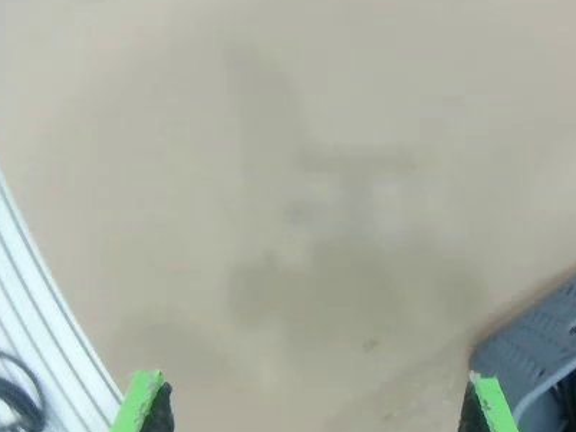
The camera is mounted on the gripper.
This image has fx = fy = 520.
Kindly provide the distance between the point at (158, 363) and the point at (45, 274). Answer in mm.

243 mm.

Could you estimate how far the point at (479, 332) is from the camera? Answer in mm.

363 mm.

The point at (365, 383) — depth? Answer in mm.

371 mm.

Estimate the real-world distance between the point at (532, 238) and the point at (365, 383). Answer in mm.

166 mm.

Let me check the distance from the point at (479, 332) to the point at (180, 205). Answer in mm.

240 mm.

Identify the one closer to the camera: the point at (45, 274) or the point at (158, 363).

The point at (158, 363).

what is distance of the point at (180, 205) to the camera
Answer in mm.

379 mm.

